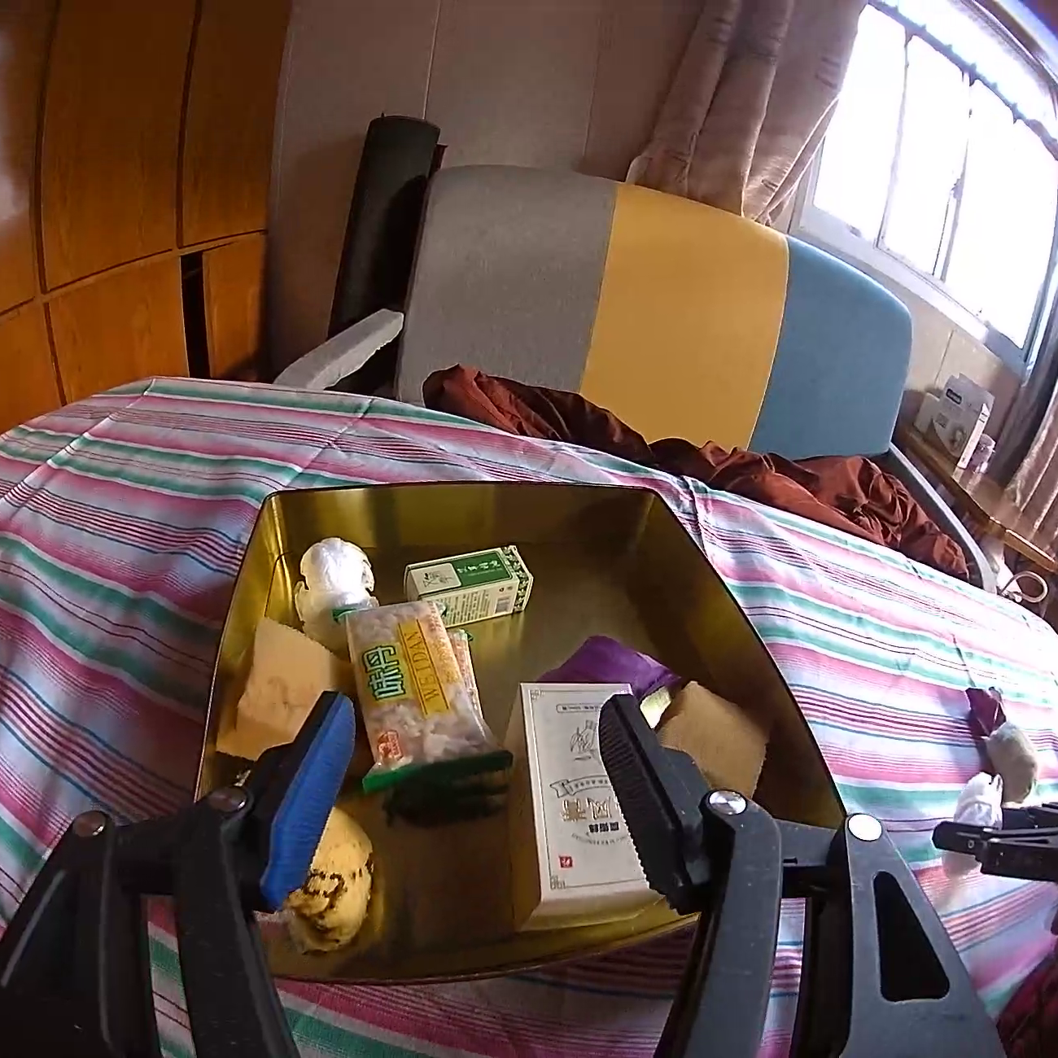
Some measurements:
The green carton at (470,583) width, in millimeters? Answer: About 42 mm, judging by the image.
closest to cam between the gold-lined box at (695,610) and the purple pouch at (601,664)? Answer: The purple pouch.
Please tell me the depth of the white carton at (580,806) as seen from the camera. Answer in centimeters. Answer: Roughly 16.3 cm.
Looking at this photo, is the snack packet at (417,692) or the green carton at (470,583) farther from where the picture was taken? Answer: The green carton is the more distant one.
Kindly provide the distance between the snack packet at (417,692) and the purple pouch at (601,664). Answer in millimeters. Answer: Looks like 100 mm.
